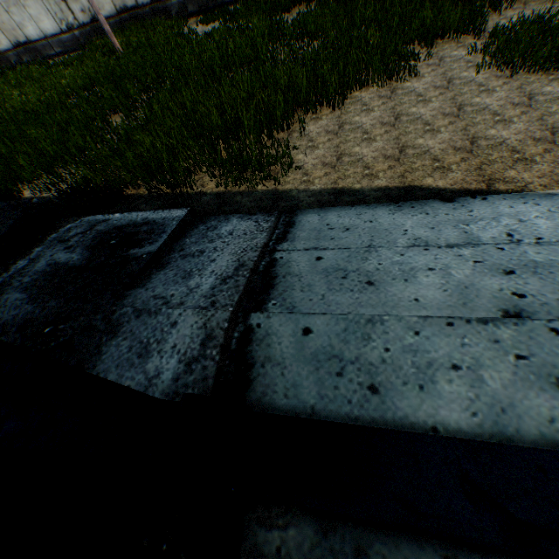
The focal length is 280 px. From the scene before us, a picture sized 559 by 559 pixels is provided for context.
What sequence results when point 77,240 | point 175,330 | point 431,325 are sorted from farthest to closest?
point 77,240 > point 175,330 > point 431,325

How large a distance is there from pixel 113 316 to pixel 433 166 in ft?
15.6

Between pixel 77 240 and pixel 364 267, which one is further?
pixel 77 240

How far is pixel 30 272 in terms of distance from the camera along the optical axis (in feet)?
13.5

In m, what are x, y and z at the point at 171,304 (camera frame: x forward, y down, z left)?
(2.99, 0.27, 1.16)

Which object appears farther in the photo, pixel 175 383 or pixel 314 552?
pixel 175 383

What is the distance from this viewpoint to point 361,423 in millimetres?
1963

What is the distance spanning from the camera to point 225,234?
161 inches

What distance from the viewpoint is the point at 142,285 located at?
11.1 ft

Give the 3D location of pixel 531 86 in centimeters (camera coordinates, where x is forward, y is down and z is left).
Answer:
(471, -326, -425)

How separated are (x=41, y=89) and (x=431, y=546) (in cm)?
1648

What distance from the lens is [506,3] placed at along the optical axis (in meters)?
6.57

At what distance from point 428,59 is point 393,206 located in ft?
14.8

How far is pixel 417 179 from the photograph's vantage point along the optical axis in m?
4.11

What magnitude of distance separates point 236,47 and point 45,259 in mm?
8033

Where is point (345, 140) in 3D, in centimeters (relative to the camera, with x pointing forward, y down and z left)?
(508, -253, -120)

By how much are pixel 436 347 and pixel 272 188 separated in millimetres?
3627

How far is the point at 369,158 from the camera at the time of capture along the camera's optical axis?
4.63m

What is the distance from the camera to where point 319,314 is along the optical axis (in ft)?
8.21

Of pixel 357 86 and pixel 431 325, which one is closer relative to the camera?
pixel 431 325

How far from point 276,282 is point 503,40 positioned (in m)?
6.65

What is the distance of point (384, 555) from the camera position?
1.58 meters

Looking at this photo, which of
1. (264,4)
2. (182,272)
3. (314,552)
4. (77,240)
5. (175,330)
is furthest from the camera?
(264,4)
